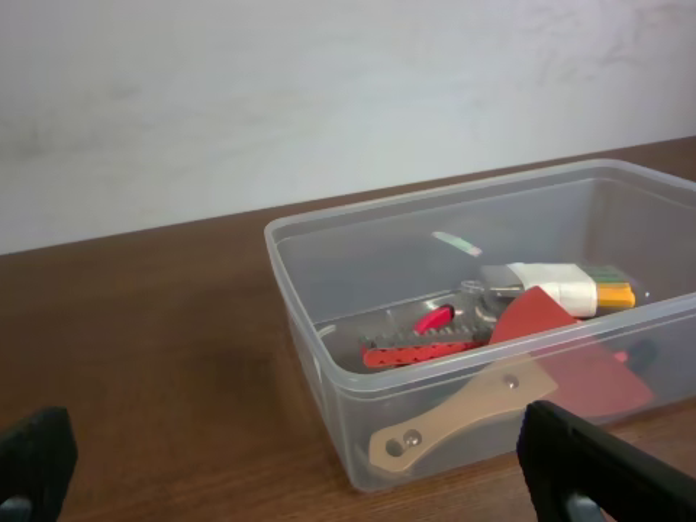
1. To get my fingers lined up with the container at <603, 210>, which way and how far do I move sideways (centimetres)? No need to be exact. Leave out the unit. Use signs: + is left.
-27
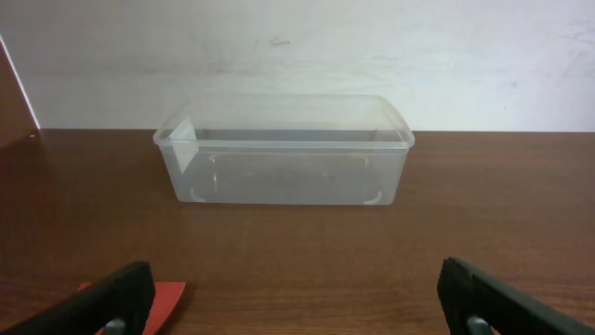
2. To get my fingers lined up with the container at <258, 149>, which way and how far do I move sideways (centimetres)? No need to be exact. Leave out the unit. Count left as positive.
+5
